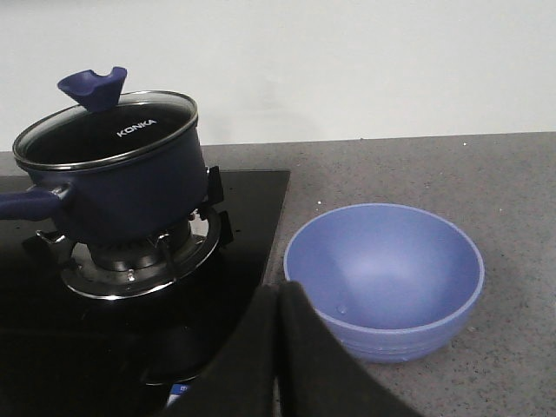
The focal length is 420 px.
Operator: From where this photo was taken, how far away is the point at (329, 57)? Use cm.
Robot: 62.7 cm
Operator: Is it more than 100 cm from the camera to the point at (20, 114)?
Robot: nope
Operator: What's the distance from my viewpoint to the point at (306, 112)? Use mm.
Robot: 675 mm
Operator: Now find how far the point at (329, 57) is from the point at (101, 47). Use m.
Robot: 0.346 m
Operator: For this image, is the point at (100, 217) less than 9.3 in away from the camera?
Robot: nope
